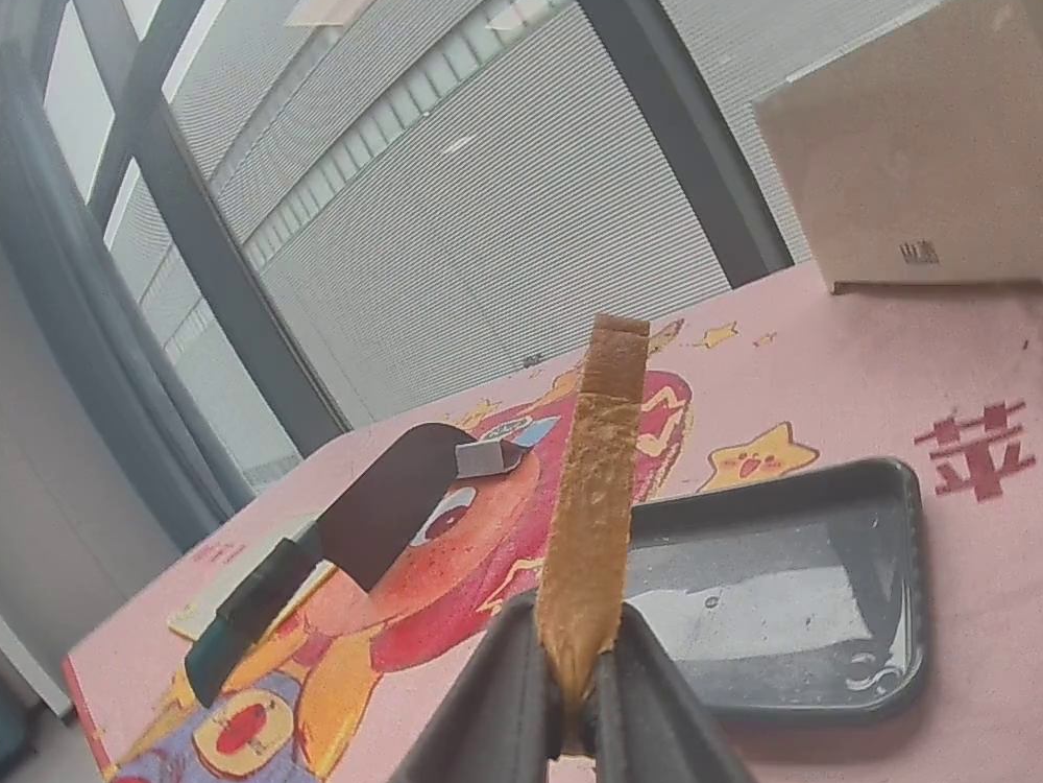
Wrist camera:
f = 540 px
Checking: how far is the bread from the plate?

My estimate is 13.9 centimeters.

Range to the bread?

Roughly 8.0 centimeters from the viewpoint.

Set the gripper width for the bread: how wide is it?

It measures about 1.2 centimeters.

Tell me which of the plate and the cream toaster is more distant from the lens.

The cream toaster is deeper.

